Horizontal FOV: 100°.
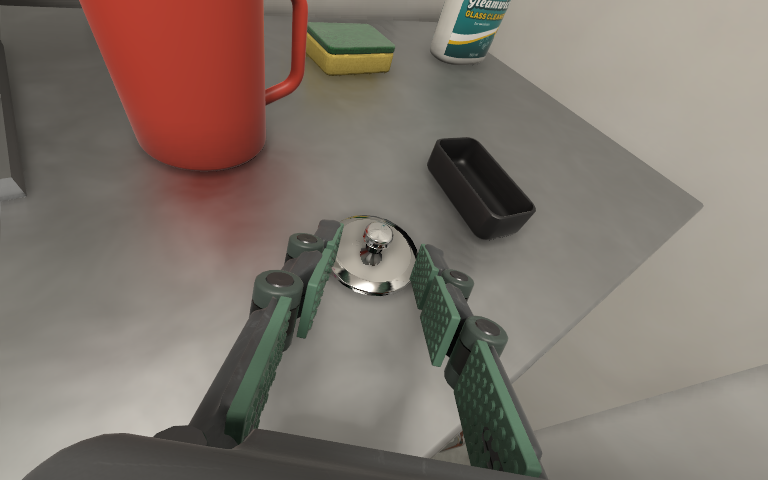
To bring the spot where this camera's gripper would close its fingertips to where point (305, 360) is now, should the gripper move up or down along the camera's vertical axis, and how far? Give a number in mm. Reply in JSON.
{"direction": "down", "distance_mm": 51}

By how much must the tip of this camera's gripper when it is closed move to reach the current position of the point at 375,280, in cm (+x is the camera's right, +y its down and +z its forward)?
(-0.2, 1.2, 4.0)

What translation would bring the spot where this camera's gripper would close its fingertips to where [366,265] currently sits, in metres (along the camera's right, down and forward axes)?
(-0.008, 0.002, 0.045)

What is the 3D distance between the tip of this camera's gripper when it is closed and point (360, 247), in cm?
5.5

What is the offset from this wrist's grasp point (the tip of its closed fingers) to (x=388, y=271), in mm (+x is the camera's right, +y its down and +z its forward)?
(6, 7, 47)

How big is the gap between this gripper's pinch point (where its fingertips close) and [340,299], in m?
0.047

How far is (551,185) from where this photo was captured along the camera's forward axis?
13.69 inches

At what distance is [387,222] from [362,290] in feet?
0.206

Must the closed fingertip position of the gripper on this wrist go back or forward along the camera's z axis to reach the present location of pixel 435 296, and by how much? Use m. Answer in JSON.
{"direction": "back", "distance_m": 0.027}

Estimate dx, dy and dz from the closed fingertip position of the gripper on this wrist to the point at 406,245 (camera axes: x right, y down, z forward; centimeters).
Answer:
(2.0, -1.1, 6.5)

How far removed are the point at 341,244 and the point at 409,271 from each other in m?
0.050

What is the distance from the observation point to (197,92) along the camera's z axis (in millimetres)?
193

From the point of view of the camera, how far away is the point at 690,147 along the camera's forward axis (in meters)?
0.455

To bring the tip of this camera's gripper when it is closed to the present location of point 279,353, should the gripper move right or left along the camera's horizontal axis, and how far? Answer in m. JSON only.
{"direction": "left", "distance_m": 0.028}

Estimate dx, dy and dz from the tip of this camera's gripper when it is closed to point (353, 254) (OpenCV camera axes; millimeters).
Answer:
(-17, -5, 48)

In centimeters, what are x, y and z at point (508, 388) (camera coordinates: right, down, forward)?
(3.5, 4.2, 9.1)

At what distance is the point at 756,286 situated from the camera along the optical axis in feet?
1.464

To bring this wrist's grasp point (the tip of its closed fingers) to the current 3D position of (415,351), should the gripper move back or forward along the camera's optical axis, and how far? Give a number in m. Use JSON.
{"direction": "forward", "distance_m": 0.024}

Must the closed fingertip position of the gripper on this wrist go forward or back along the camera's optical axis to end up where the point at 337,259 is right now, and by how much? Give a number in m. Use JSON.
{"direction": "forward", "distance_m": 0.043}

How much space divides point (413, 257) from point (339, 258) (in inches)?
2.09
